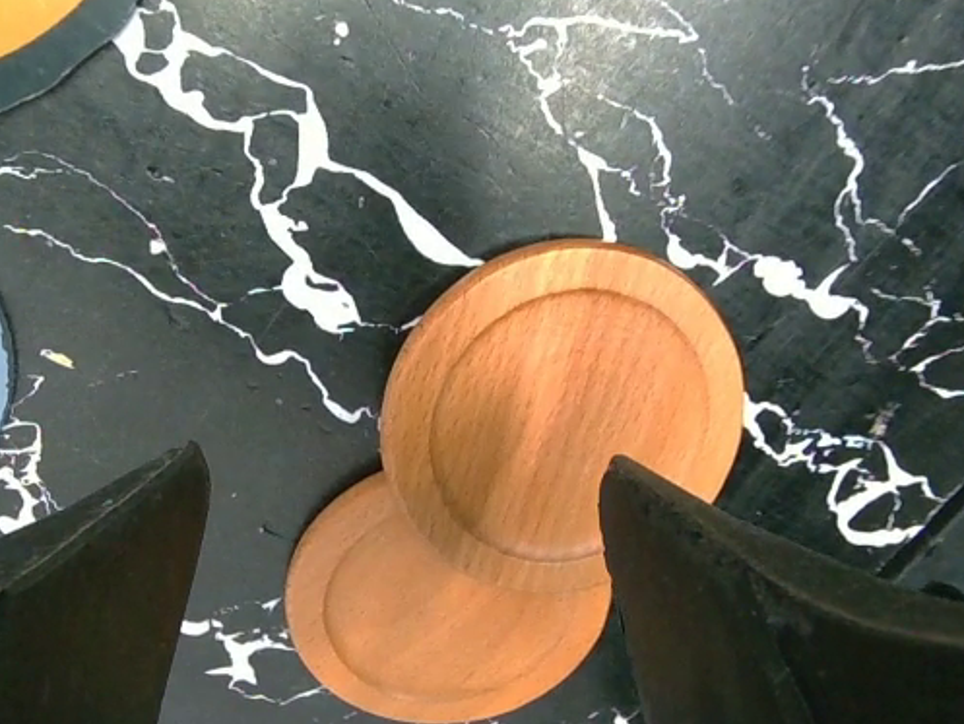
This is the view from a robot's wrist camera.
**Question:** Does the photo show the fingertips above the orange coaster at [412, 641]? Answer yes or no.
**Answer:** yes

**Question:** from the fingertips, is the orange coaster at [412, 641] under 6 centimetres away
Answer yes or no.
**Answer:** no

